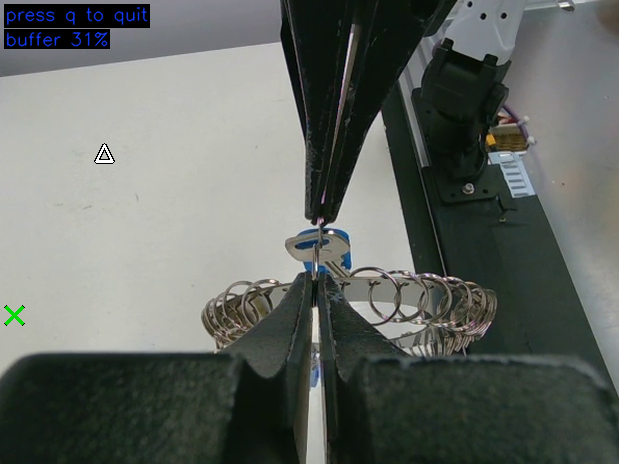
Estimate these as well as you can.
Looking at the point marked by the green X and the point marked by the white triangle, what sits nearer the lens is the point marked by the green X.
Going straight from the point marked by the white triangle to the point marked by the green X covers 245 millimeters.
